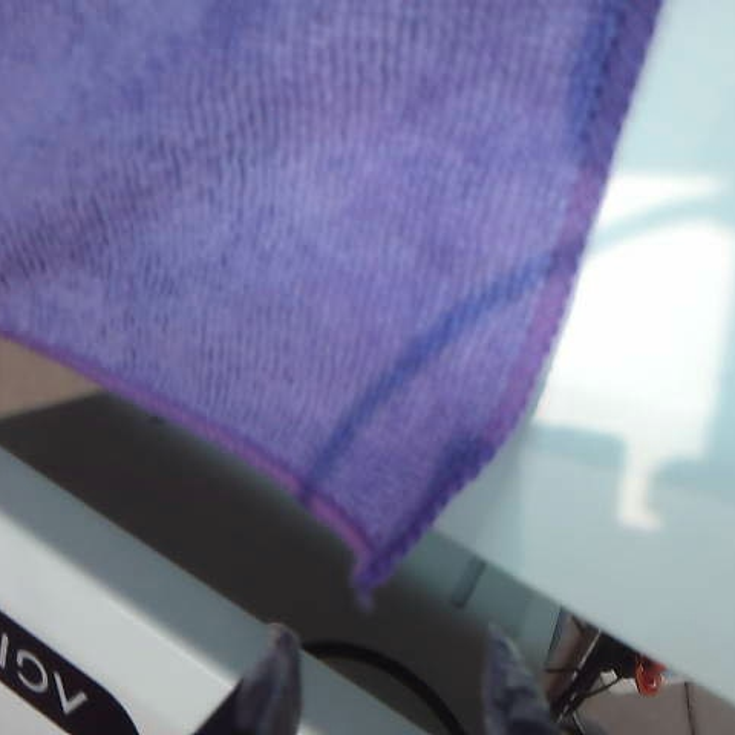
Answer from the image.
Operator: End effector frame, image vertical: up or down toward the fuzzy purple cloth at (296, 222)?
A: up B: down
Robot: A: up
Operator: The fuzzy purple cloth, left of the hand or right of it?
A: left B: right
Robot: A: left
Operator: Tell me the distance from the viewpoint to the fuzzy purple cloth.
A: 12 centimeters B: 21 centimeters
Robot: A: 12 centimeters
